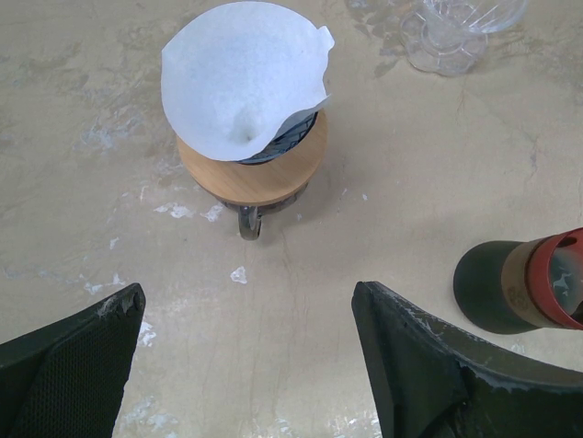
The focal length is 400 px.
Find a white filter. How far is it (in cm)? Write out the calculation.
Position in the image: (245, 57)
Opposite edges: (172, 125), (312, 24)
Apparent size = √((312 - 172)² + (125 - 24)²) = 173 px
Real size ≈ 11.0 cm
Distance = focal length × real size / apparent size = 400 × 11.0 / 173 = 25.4 cm
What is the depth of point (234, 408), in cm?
37.0
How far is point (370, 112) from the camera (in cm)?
43.0
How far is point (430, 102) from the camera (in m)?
0.432
